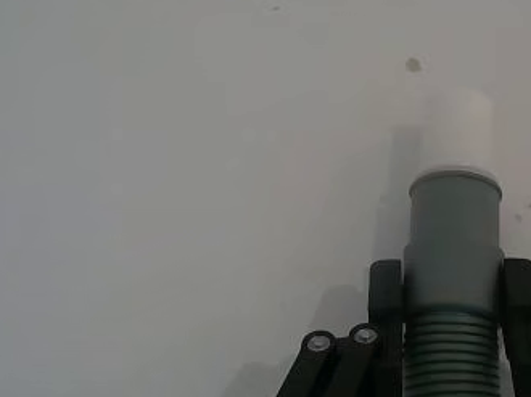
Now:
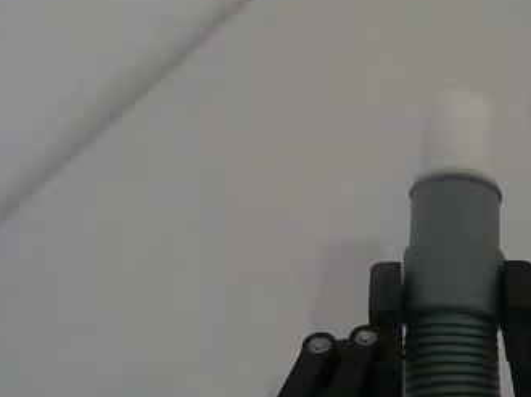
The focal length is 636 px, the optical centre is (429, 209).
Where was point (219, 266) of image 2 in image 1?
[164, 105]
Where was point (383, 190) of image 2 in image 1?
[381, 36]
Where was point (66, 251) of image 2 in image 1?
out of view
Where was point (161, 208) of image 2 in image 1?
[94, 26]
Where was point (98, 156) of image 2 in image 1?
out of view
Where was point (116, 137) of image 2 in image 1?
out of view
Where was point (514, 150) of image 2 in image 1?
out of view
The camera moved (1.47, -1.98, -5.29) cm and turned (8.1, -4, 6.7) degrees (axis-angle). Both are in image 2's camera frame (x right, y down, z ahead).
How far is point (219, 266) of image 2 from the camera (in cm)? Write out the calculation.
Same point in image 1: (164, 105)
Lens distortion: small
With the camera's turn undone = (164, 105) rotated by (-8.1, 4, -6.7) degrees = (212, 225)
Shift in y = 225 - 266 = -41 px
Pixels from centre = 225 - 209 = 16 px
Depth = (focal length · move down - pixels from centre · move ahead) / shift = (636 · (-1.98) - 16 · (-5.29)) / (-41) = (-1259.28 - (-84.64)) / (-41) = -1174.64 / (-41) = 28.6 cm
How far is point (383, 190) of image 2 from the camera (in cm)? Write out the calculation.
Same point in image 1: (381, 36)
Lens distortion: small
With the camera's turn undone = (381, 36) rotated by (-8.1, 4, -6.7) degrees = (412, 134)
Shift in y = 134 - 190 = -56 px
Pixels from centre = 134 - 209 = -75 px
Depth = (focal length · move down - pixels from centre · move ahead) / shift = (636 · (-1.98) - (-75) · (-5.29)) / (-56) = (-1259.28 - 396.75) / (-56) = -1656.03 / (-56) = 29.6 cm
